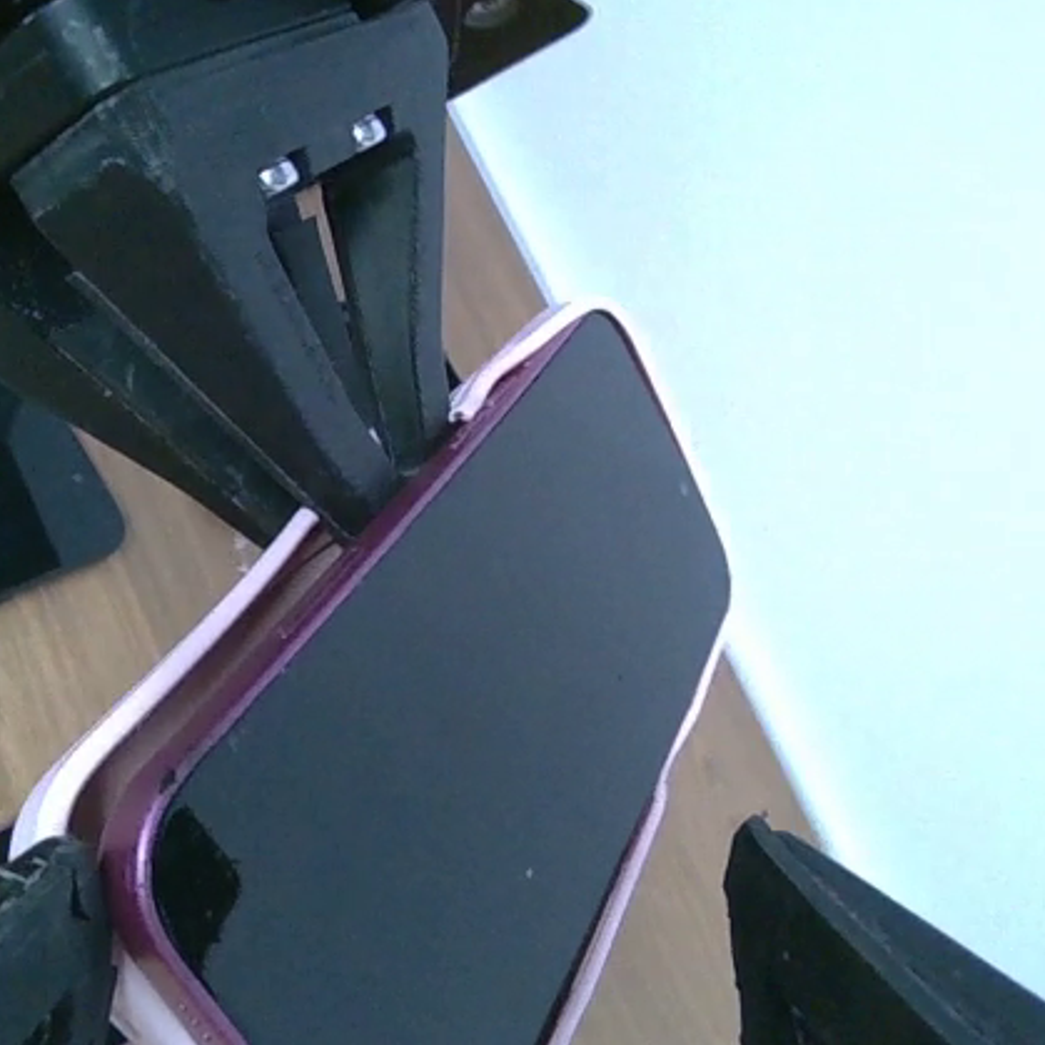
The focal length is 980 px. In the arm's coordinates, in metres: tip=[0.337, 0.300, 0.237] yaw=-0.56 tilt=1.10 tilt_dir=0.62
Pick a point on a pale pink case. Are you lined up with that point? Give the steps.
Pale pink case: at (143, 1013)
Going straight down, the gripper lands at: (352, 908)
Gap right in the picture ≈ -0.021 m
Gap up in the picture ≈ -0.011 m
Picture right, in the arm's axes = (cos(yaw), sin(yaw)) = (cos(-0.56), sin(-0.56)) = (0.847, -0.531)
Picture up, in the arm's axes = (-sin(yaw), cos(yaw)) = (0.531, 0.847)
Move = gap right × picture right + gap up × picture up = -0.021 × (0.847, -0.531) + (-0.011) × (0.531, 0.847) = (-0.024, 0.002) m
Goal = tip + move = (0.337, 0.300) + (-0.024, 0.002) = (0.313, 0.302) m
Distance to move = √((-0.024)² + 0.002²) = 0.024 m
Lined up (within 0.02 m)? 0.024 ≥ 0.02, so no
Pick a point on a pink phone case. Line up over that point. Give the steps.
Pink phone case: at (81, 789)
Going straight down, the gripper lands at: (352, 908)
Gap right in the picture ≈ -0.031 m
Gap up in the picture ≈ 0.008 m
Picture right, in the arm's axes = (cos(yaw), sin(yaw)) = (cos(-0.56), sin(-0.56)) = (0.847, -0.531)
Picture up, in the arm's axes = (-sin(yaw), cos(yaw)) = (0.531, 0.847)
Move = gap right × picture right + gap up × picture up = -0.031 × (0.847, -0.531) + 0.008 × (0.531, 0.847) = (-0.022, 0.023) m
Goal = tip + move = (0.337, 0.300) + (-0.022, 0.023) = (0.315, 0.323) m
Distance to move = √((-0.022)² + 0.023²) = 0.032 m
Lined up before the move (within 0.02 m)? 0.032 ≥ 0.02, so no
